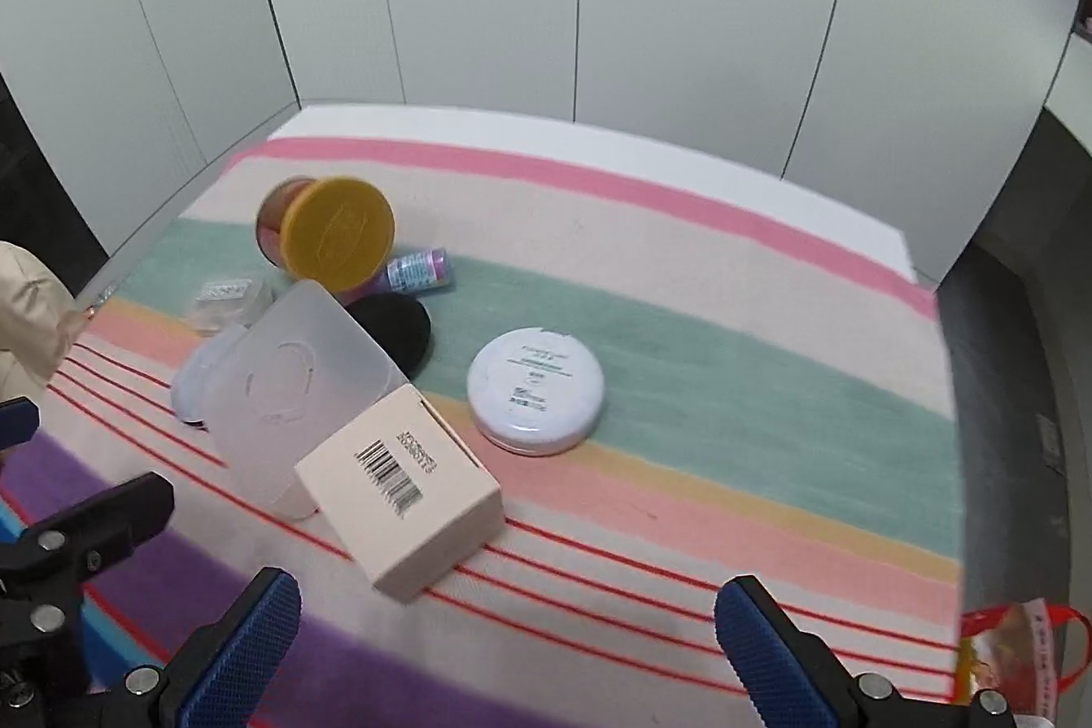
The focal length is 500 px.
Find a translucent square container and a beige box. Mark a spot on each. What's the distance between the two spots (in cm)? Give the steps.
Translucent square container: pixel (304, 368), depth ≈ 18.6 cm
Beige box: pixel (399, 486), depth ≈ 15.3 cm
Gap across the image ≈ 6.3 cm
Depth gap = 18.6 - 15.3 = 3.3 cm
Total distance = √(gap across the image² + depth gap²) = √(6.3² + 3.3²) = 7.1 cm
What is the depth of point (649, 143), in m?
0.318
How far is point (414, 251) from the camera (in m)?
0.266
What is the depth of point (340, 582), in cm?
18.2
